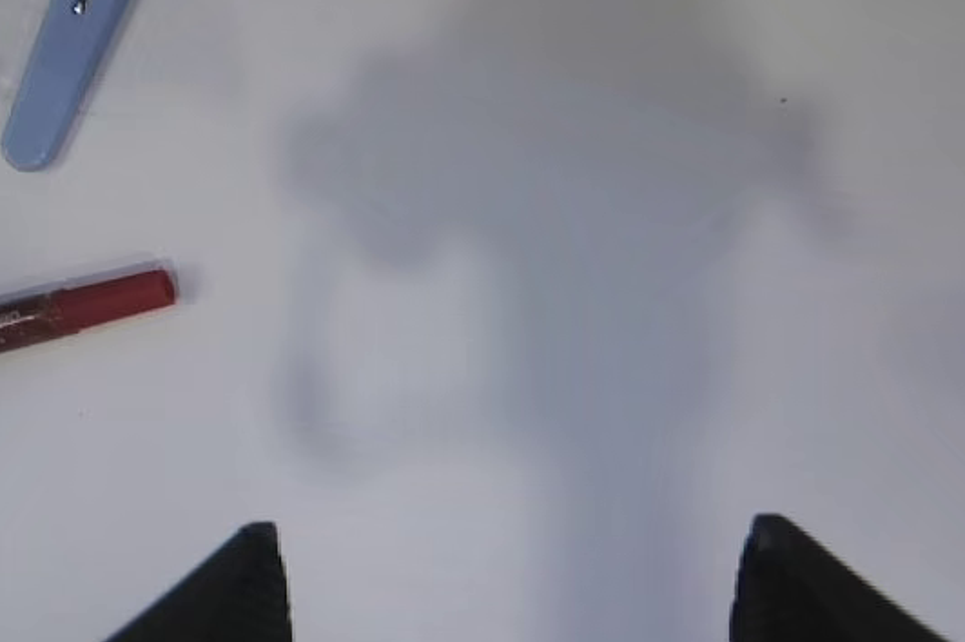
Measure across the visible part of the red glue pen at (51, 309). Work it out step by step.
Physical span ≈ 1.5 cm
Edges: (47, 291), (58, 339)
Span in pixels = √((58 - 47)² + (339 - 291)²) = 49 px
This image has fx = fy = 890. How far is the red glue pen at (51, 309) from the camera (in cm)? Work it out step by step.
Depth = focal length × physical span / span in pixels = 890 × 1.5 / 49 = 27.2 cm
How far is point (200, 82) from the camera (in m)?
0.27
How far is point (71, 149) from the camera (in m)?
0.27
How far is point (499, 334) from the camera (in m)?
0.28
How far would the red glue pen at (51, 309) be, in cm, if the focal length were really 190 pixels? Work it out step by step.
Depth = focal length × physical span / span in pixels = 190 × 1.5 / 49 = 5.8 cm
